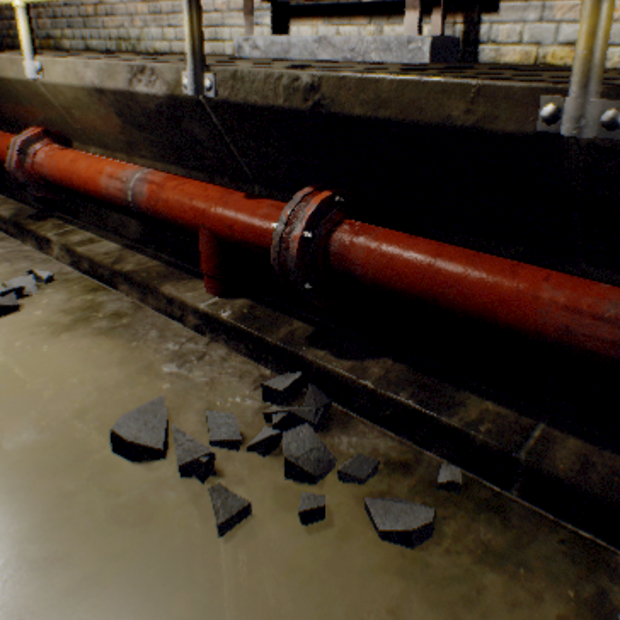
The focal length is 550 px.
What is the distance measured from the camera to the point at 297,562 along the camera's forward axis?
1.27 m

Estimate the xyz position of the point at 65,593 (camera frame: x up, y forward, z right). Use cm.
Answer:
(-56, 123, -49)

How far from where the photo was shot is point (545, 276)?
1293mm

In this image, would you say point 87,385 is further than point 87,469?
Yes

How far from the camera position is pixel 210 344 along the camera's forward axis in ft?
6.89

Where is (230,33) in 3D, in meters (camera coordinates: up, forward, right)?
(1.88, 3.50, -0.53)

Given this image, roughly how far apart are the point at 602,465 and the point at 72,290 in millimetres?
2205

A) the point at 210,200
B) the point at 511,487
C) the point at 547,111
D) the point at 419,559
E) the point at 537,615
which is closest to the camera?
the point at 547,111

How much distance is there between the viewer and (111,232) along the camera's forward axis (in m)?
2.79

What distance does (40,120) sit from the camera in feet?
9.93

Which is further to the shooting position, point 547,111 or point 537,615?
point 537,615

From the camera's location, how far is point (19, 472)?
5.05ft

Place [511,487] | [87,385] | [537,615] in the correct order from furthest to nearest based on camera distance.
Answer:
1. [87,385]
2. [511,487]
3. [537,615]

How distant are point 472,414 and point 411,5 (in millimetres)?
1843

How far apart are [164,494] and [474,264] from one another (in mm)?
974

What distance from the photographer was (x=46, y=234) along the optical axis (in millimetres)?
2885

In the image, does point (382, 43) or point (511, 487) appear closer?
point (511, 487)

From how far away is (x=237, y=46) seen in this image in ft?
10.1

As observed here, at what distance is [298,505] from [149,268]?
1.44 m

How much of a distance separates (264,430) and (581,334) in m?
0.87

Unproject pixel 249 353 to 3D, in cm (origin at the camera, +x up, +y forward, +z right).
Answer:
(-14, 199, -21)

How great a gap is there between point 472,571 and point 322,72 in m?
1.27

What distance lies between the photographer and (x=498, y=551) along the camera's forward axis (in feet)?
4.19
